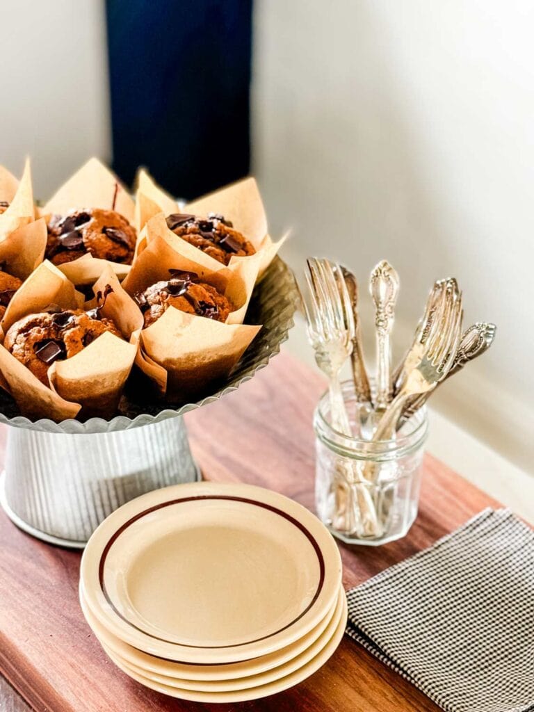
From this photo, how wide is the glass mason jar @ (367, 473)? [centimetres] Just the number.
7.0
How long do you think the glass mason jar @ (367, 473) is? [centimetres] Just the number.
11.0
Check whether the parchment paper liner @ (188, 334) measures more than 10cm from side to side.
No.
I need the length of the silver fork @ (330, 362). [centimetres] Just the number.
17.8
